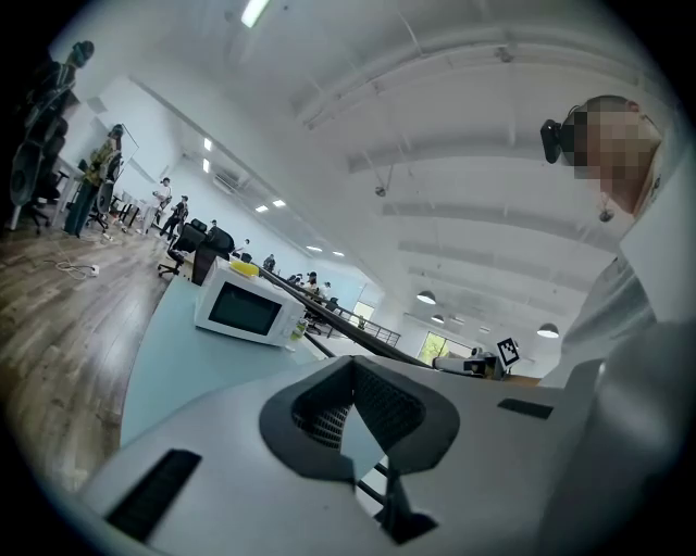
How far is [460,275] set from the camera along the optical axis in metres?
4.595

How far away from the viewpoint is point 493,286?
4.046 meters

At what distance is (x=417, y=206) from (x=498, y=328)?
19.410ft

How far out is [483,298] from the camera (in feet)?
15.768

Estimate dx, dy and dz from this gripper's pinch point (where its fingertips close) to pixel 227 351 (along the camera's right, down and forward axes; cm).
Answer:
(-44.2, 21.5, 36.9)

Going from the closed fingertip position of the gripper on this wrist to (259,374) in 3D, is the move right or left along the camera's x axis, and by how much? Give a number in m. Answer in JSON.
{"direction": "left", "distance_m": 0.315}

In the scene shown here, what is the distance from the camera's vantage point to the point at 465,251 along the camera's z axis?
3.860m

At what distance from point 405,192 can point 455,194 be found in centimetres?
102.2

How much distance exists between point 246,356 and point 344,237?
130.78 inches

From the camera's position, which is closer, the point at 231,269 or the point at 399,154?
the point at 231,269

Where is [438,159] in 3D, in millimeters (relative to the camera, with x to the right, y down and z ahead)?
(1408, -1859, 2077)

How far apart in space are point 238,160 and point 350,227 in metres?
2.526

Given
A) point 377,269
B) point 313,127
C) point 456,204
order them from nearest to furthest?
point 313,127 → point 456,204 → point 377,269

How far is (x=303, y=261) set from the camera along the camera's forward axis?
23.343 ft

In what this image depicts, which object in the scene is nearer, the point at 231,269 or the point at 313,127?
the point at 231,269

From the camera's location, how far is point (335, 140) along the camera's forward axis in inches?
98.14

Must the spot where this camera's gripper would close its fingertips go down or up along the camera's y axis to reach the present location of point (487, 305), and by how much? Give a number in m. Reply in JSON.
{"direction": "down", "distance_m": 1.033}

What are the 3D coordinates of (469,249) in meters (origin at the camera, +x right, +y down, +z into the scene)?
(3.113, -0.713, 3.696)

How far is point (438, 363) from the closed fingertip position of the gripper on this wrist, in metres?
0.264

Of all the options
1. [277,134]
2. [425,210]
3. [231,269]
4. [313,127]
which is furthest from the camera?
[425,210]

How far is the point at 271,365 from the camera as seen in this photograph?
0.565 metres

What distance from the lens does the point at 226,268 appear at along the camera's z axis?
20.96 inches

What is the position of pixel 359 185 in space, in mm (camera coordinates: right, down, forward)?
(223, -2046, 3385)

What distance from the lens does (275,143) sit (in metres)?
1.967

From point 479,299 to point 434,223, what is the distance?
12.042ft

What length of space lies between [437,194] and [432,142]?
1.121m

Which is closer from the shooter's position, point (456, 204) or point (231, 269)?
point (231, 269)
